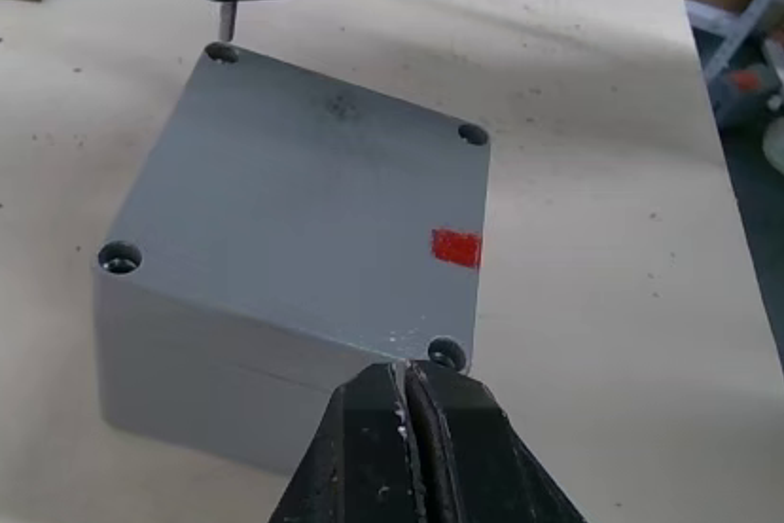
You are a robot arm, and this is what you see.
Operator: What's the minimum gripper opening that fits around the grey box seen at column 199, row 387 in centimetres? Use a full sentence.
Robot: To grasp the grey box seen at column 199, row 387, the gripper must open about 7.1 cm.
Operator: How far away does the grey box seen at column 199, row 387 sit from the point where this was shot in centimetres? Use a full sentence.
Robot: In this image, the depth of the grey box seen at column 199, row 387 is roughly 15.3 cm.
